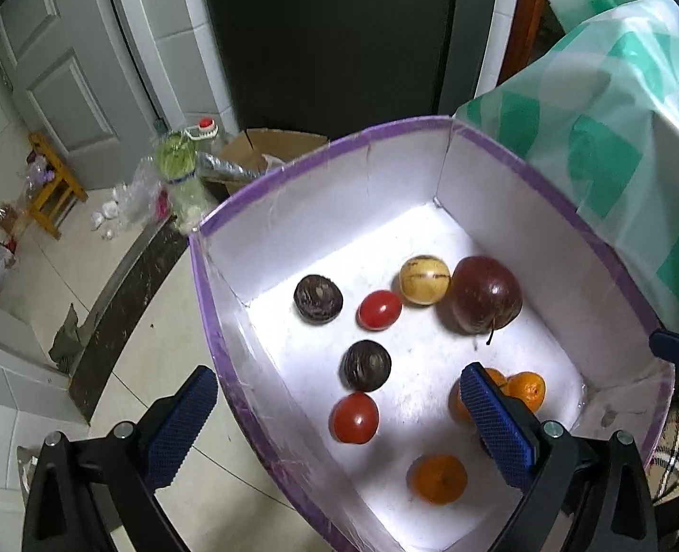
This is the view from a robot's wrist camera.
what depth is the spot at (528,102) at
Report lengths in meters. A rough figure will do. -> 0.18
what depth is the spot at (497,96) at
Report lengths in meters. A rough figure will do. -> 0.22
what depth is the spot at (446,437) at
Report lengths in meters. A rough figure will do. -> 0.21
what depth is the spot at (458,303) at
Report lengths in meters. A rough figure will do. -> 0.22
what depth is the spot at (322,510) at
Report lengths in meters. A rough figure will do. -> 0.10
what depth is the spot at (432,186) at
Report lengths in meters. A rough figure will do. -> 0.29
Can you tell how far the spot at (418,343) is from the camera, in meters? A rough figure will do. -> 0.25
